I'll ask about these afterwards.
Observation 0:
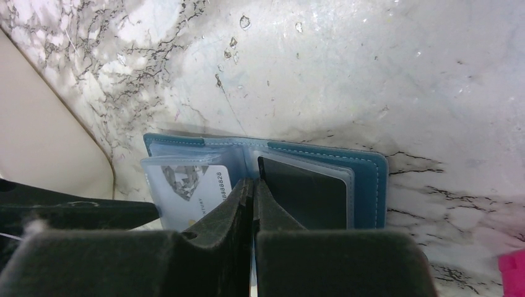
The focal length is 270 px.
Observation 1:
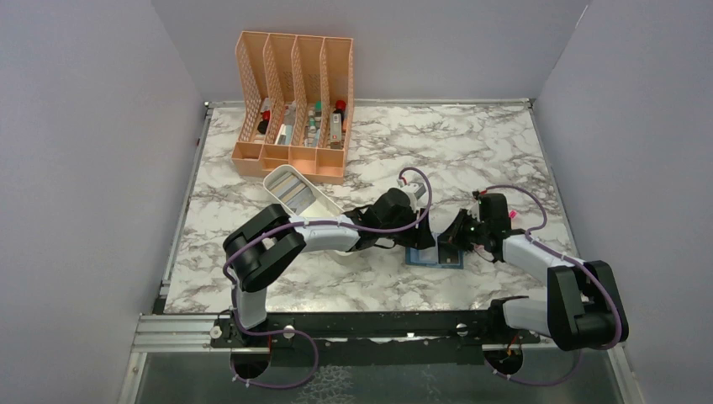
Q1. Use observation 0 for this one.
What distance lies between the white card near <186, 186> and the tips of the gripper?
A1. 0.042 m.

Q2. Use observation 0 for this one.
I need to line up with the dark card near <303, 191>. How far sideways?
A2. 0.024 m to the right.

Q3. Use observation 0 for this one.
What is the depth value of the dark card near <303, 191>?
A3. 0.129 m.

